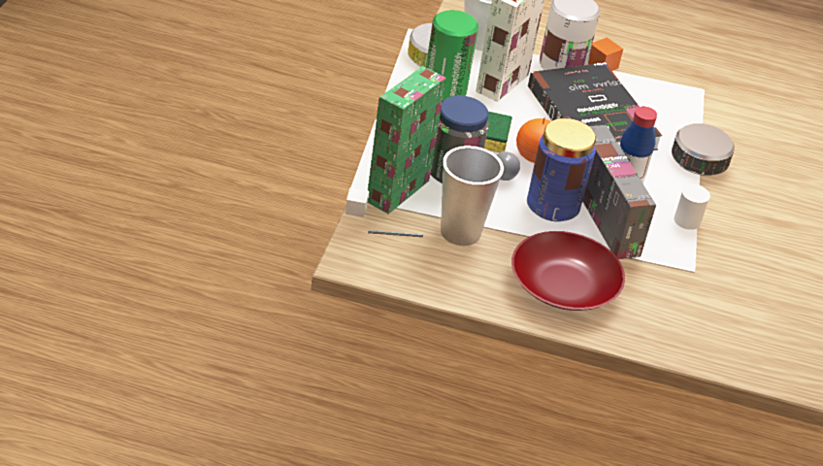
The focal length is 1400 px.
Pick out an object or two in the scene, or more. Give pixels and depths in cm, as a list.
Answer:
- cup [468, 192]: 173.4 cm
- jar [561, 170]: 179.9 cm

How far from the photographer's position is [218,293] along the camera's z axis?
265.4 centimetres

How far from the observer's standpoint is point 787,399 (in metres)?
1.668

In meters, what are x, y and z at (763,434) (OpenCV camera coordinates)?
(0.641, 0.367, 2.546)

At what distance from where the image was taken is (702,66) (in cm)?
219.9

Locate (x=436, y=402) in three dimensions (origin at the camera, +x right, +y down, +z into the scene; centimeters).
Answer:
(4.4, 30.4, 251.0)

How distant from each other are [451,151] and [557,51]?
15.89 inches

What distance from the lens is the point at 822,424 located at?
5.491ft

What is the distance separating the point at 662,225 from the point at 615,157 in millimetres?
124

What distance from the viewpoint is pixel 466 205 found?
5.741ft

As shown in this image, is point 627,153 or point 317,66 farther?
point 317,66

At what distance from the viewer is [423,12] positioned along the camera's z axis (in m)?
3.491

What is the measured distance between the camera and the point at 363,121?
311.7 centimetres

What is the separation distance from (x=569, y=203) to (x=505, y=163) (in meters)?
0.111

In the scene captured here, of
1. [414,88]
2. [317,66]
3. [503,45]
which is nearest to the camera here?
[414,88]

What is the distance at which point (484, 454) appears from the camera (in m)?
2.432

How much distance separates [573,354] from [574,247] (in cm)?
16.8

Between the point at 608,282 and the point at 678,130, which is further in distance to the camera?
the point at 678,130
